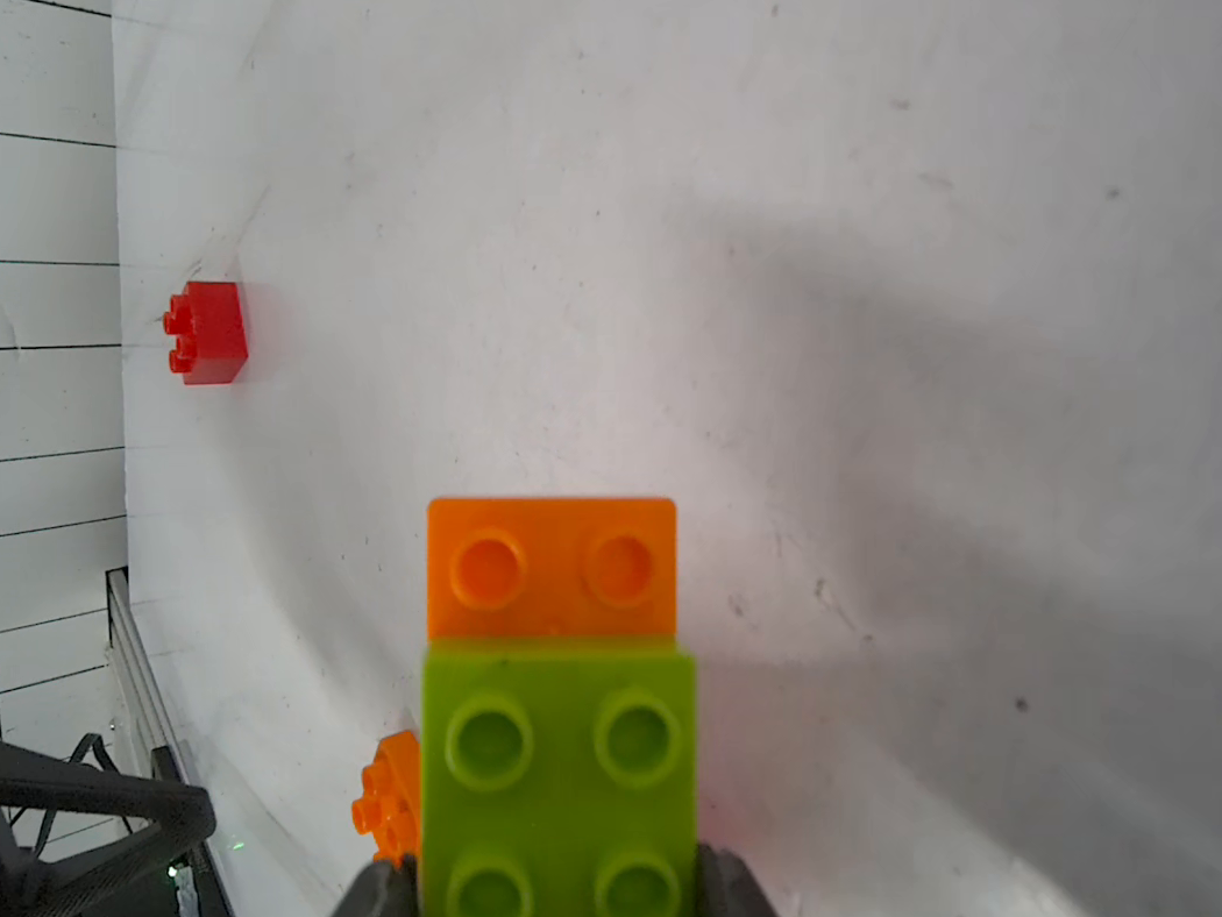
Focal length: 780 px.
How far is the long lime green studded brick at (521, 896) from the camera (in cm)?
8.5
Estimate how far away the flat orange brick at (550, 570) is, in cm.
9.1
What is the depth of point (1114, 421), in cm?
8.4
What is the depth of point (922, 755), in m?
0.104
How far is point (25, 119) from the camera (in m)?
0.544
